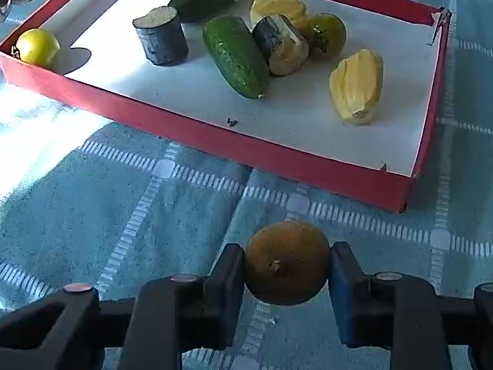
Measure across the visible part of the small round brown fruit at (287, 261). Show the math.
Actual size ~ 2.5 cm
Edges: (285, 305), (289, 221)
Size in pixels = sqrt((289 - 285)**2 + (305 - 221)**2) = 84 px
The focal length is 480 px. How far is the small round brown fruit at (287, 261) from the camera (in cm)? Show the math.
Depth = focal length * actual size / size in pixels = 480 * 2.5 / 84 = 14.3 cm
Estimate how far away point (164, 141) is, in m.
0.318
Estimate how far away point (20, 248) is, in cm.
25.3
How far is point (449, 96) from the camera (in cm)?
36.6
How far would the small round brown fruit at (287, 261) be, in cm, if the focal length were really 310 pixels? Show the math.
Depth = focal length * actual size / size in pixels = 310 * 2.5 / 84 = 9.2 cm
